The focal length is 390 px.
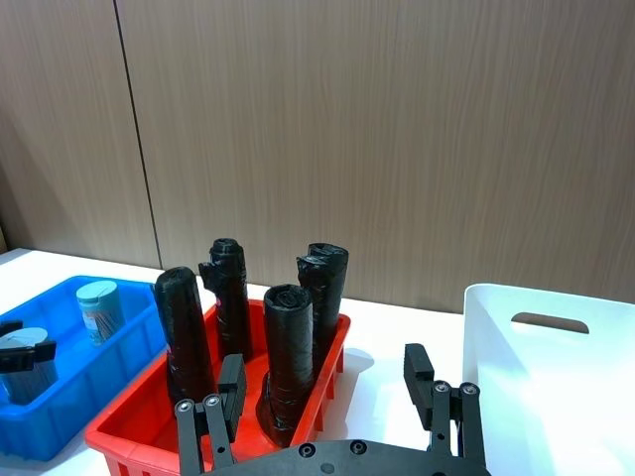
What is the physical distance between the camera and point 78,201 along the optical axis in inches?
30.22

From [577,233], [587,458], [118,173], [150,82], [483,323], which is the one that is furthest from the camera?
[118,173]

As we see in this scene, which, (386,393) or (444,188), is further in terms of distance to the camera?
(444,188)

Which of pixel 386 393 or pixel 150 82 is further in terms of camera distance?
pixel 150 82

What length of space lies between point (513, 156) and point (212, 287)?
0.414m

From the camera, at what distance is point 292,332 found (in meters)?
0.328

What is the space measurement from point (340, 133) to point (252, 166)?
0.511 feet

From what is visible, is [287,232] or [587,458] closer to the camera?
[587,458]

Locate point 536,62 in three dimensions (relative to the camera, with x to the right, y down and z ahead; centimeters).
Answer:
(26.2, -20.9, 46.0)

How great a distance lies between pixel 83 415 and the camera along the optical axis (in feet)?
1.322

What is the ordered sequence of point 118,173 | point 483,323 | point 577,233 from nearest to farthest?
point 483,323
point 577,233
point 118,173

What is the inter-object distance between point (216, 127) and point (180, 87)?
8.5 cm

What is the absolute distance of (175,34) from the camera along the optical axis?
58.8 centimetres

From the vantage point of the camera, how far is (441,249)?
581mm

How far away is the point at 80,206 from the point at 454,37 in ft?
2.384

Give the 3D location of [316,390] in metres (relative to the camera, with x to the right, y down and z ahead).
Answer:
(0.000, 0.141, 0.362)

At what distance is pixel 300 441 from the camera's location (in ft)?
1.022

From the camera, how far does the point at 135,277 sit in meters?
0.741

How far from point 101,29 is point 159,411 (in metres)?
0.590

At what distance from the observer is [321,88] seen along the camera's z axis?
0.551 metres

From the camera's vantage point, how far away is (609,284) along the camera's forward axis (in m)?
0.523

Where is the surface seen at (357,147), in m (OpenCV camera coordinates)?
(0.060, -0.132, 0.565)

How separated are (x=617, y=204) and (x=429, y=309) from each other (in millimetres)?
287
